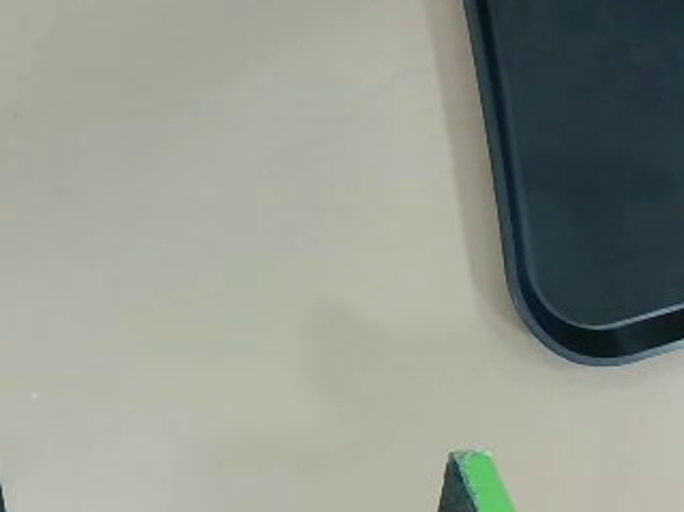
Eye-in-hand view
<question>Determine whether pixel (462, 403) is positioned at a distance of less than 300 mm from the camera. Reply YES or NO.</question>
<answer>NO</answer>
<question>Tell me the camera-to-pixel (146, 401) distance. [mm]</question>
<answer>Pixel (146, 401) sits about 340 mm away.</answer>
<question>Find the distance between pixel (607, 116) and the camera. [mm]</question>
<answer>342 mm.</answer>
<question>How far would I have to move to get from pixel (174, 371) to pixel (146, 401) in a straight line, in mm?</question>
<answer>Close to 20 mm.</answer>
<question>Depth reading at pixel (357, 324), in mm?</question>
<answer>348 mm from the camera.</answer>
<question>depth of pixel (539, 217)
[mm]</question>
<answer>Maybe 346 mm.</answer>
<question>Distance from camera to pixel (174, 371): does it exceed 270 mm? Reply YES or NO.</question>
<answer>YES</answer>
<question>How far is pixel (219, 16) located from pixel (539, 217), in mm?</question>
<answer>~165 mm</answer>
